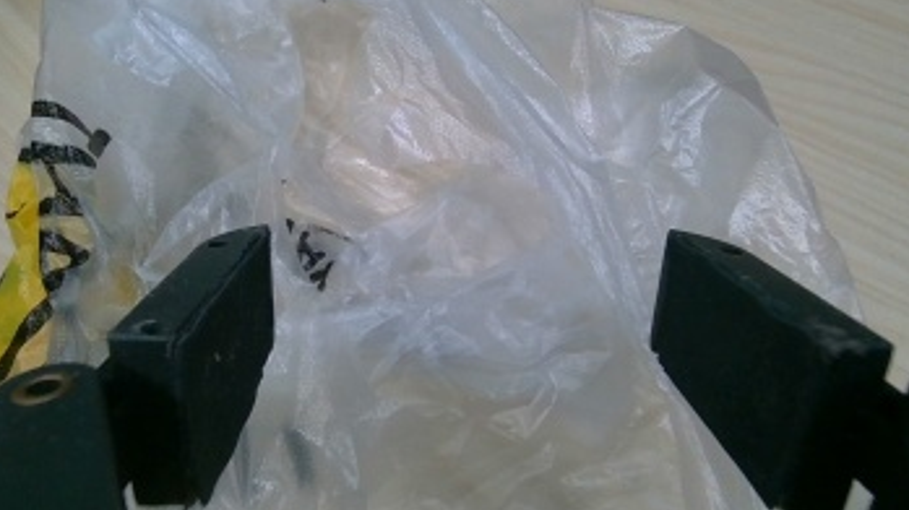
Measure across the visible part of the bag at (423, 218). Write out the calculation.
Physical size ≈ 24.7 cm
Edge pixels: (9, 218), (819, 218)
Apparent size = 819 - 9 = 810 px
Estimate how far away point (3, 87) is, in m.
0.275
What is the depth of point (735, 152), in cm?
18.0
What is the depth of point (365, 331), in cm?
16.0
